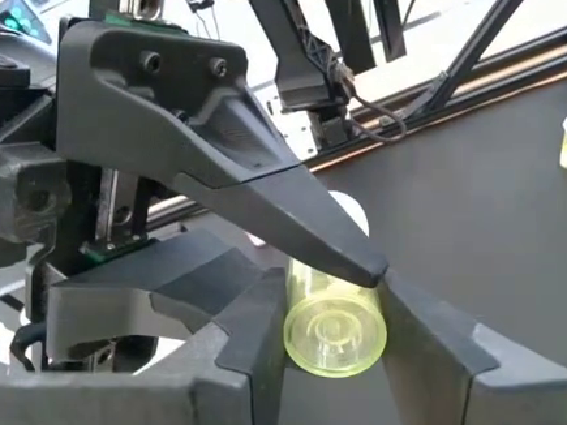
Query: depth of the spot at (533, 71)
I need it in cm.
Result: 56.5
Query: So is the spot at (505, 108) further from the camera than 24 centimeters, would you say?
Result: yes
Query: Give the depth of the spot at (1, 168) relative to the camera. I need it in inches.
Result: 4.2
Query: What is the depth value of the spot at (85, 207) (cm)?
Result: 13.1
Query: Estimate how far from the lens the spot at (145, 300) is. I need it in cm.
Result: 11.7
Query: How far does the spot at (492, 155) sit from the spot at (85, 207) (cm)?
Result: 50.9
